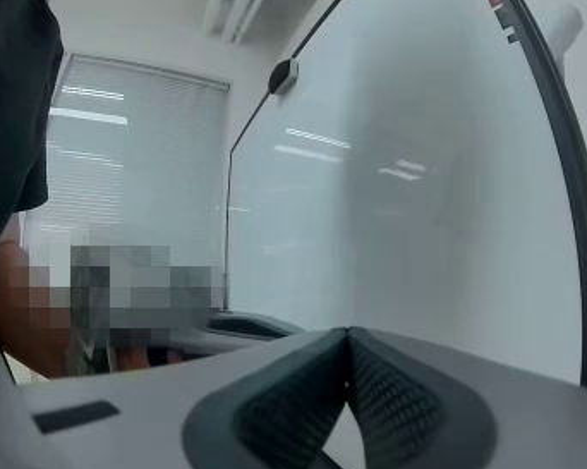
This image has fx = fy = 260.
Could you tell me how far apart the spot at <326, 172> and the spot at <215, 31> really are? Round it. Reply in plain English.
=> The distance separating the spot at <326, 172> and the spot at <215, 31> is roughly 188cm.
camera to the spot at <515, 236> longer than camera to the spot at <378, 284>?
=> No.
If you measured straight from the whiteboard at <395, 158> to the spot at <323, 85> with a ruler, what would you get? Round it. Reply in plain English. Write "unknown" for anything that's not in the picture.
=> The distance of the whiteboard at <395, 158> from the spot at <323, 85> is about 27cm.
